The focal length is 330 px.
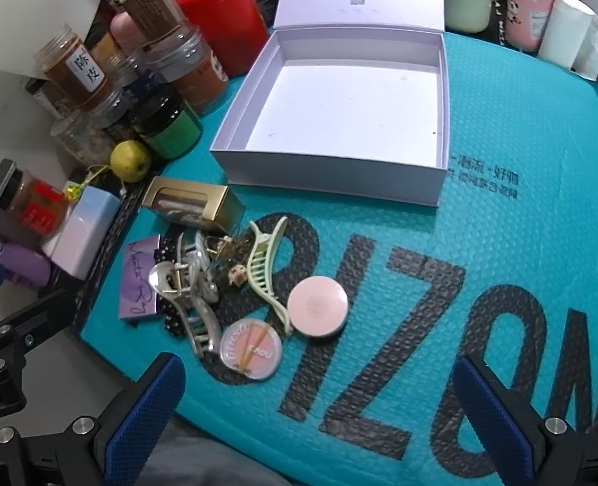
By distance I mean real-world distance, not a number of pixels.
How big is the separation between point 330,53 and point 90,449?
47.0 cm

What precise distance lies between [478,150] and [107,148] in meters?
0.490

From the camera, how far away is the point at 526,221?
26.3 cm

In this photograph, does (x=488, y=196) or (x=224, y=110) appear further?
(x=224, y=110)

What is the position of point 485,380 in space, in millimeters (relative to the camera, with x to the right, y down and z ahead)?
(56, 41, 80)

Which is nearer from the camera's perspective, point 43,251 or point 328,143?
point 328,143

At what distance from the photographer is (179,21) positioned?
31.7 cm

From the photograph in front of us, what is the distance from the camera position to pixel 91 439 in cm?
5.8

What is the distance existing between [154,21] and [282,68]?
192 millimetres

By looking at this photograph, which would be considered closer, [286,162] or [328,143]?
[286,162]

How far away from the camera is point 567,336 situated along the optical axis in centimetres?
21.2

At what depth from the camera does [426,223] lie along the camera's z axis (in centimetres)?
28.7

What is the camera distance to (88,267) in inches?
14.26

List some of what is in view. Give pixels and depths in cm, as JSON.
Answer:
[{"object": "blush compact", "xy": [250, 348], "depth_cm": 26.6}]

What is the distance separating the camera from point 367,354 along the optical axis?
0.253 m

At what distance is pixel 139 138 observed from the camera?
1.302ft

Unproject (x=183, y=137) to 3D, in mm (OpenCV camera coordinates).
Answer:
(-145, -131, 375)

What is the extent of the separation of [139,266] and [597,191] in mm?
517
